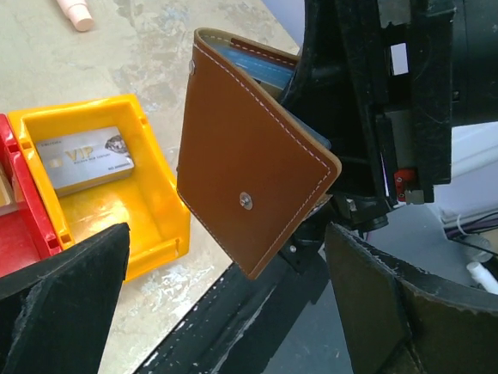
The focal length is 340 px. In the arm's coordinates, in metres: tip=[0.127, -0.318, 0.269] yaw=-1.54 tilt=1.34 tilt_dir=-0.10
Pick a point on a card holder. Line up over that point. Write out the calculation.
Card holder: at (254, 173)
Spot straight below the gripper: (120, 296)
Error right in the picture ~ 0.004 m
Error up in the picture ~ 0.020 m
Picture right, in the arm's axes = (cos(yaw), sin(yaw)) = (cos(-1.54), sin(-1.54)) = (0.031, -1.000)
Picture up, in the arm's axes = (-sin(yaw), cos(yaw)) = (1.000, 0.031)
Move = error right * picture right + error up * picture up = 0.004 * (0.031, -1.000) + 0.020 * (1.000, 0.031) = (0.020, -0.003) m
Target = tip + move = (0.127, -0.318) + (0.020, -0.003) = (0.147, -0.321) m
Length of the move = sqrt(0.020**2 + (-0.003)**2) = 0.02022 m
Already lined up (within 0.02 m)? 0.02022 >= 0.02, so no
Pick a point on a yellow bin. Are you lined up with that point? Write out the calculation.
Yellow bin: at (144, 199)
Spot straight below the gripper: (120, 296)
Error right in the picture ~ 0.011 m
Error up in the picture ~ 0.109 m
Picture right, in the arm's axes = (cos(yaw), sin(yaw)) = (cos(-1.54), sin(-1.54)) = (0.031, -1.000)
Picture up, in the arm's axes = (-sin(yaw), cos(yaw)) = (1.000, 0.031)
Move = error right * picture right + error up * picture up = 0.011 * (0.031, -1.000) + 0.109 * (1.000, 0.031) = (0.109, -0.008) m
Target = tip + move = (0.127, -0.318) + (0.109, -0.008) = (0.236, -0.326) m
Length of the move = sqrt(0.109**2 + (-0.008)**2) = 0.109 m
Lined up (within 0.02 m)? 0.109 >= 0.02, so no
